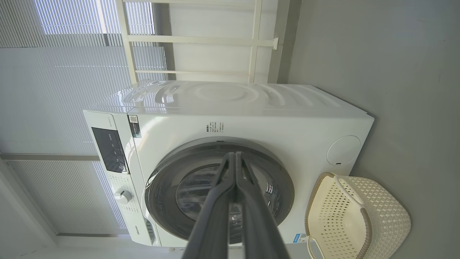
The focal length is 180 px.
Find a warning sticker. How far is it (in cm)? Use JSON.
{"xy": [300, 236], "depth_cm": 69.6}
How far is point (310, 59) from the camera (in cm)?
83.1
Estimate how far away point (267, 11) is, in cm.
100.9
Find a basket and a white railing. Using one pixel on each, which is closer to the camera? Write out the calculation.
Basket: at (357, 218), depth ≈ 54.8 cm
White railing: at (254, 42), depth ≈ 101.9 cm
Compare the depths: 54.8 < 101.9
Answer: basket
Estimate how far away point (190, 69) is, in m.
1.106
